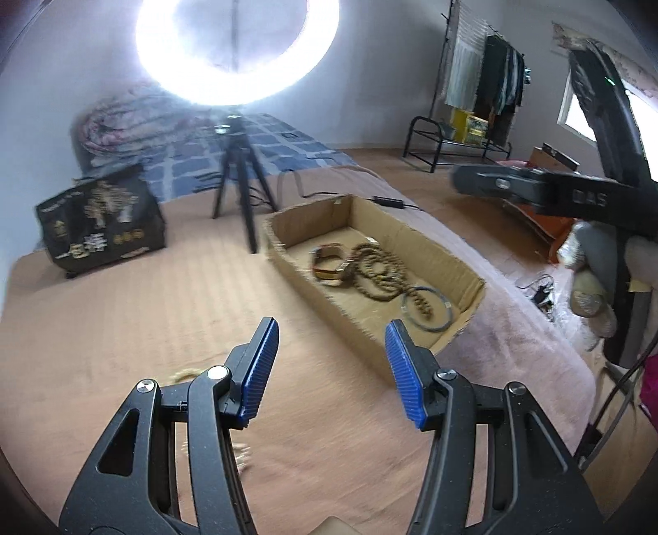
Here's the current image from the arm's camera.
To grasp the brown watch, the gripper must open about 2.3 inches.
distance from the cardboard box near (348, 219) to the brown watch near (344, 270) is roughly 5.3 inches
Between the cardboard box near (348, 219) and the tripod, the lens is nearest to the tripod.
